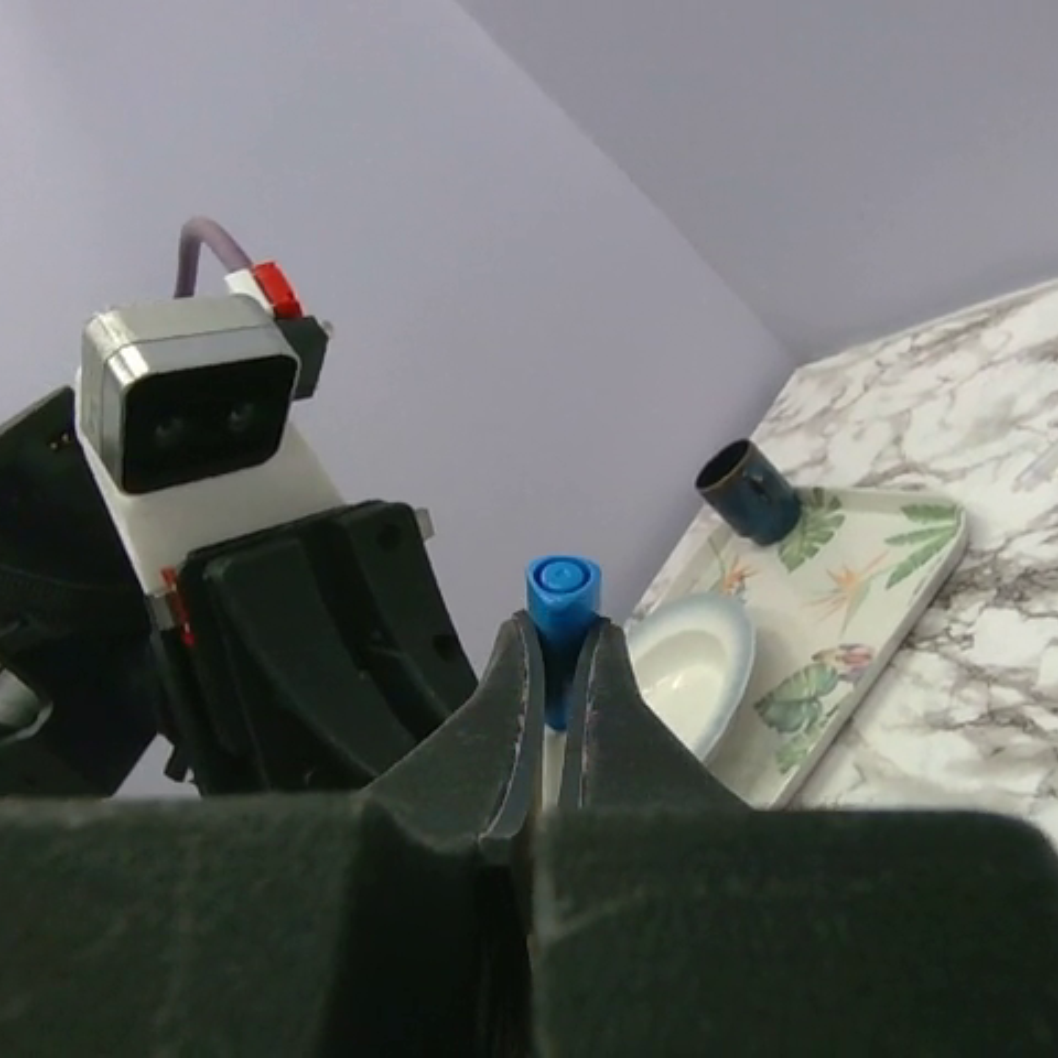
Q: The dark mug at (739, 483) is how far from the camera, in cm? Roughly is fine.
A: That's 73cm.
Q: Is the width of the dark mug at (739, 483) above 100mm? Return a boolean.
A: False
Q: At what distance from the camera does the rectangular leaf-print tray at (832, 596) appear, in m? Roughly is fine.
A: It's about 0.64m away.
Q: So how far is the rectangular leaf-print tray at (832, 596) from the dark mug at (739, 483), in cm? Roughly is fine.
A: Just about 13cm.
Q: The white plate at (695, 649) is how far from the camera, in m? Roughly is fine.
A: 0.69m, roughly.
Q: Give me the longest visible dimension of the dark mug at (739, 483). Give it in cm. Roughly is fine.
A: Around 10cm, longest side.
